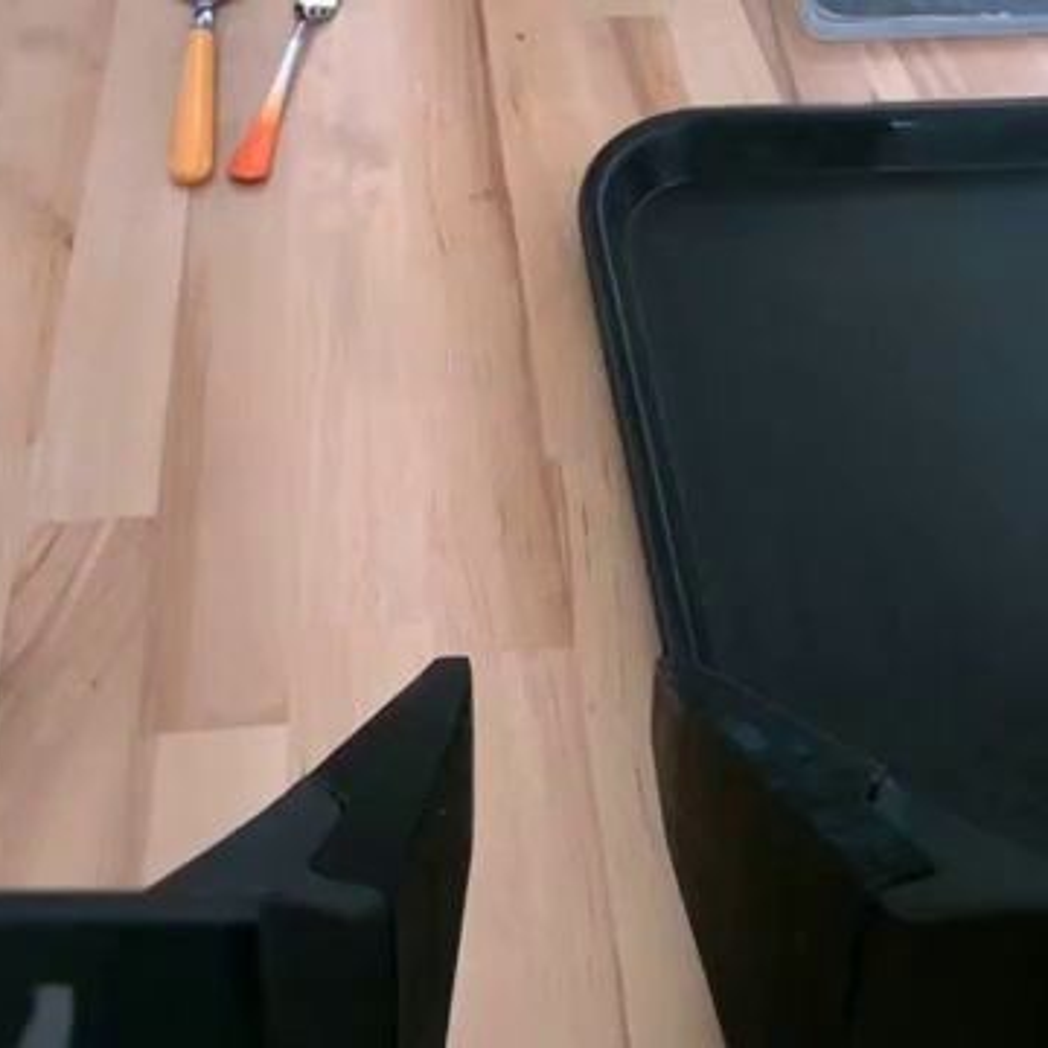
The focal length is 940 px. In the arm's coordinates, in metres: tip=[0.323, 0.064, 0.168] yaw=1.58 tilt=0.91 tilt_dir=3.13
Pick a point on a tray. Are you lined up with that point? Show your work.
Tray: at (1017, 481)
Going straight down, the gripper lands at: (508, 934)
Error right in the image ≈ 0.190 m
Error up in the image ≈ 0.154 m
Image right, in the arm's axes = (cos(yaw), sin(yaw)) = (cos(1.58), sin(1.58)) = (-0.009, 1.000)
Image up, in the arm's axes = (-sin(yaw), cos(yaw)) = (-1.000, -0.009)
Move = error right · image right + error up · image up = 0.190 · (-0.009, 1.000) + 0.154 · (-1.000, -0.009) = (-0.156, 0.189) m
New position = tip + move = (0.323, 0.064) + (-0.156, 0.189) = (0.167, 0.253) m
Distance to move = √((-0.156)² + 0.189²) = 0.245 m
Lined up (within 0.02 m)? 0.245 ≥ 0.02, so no
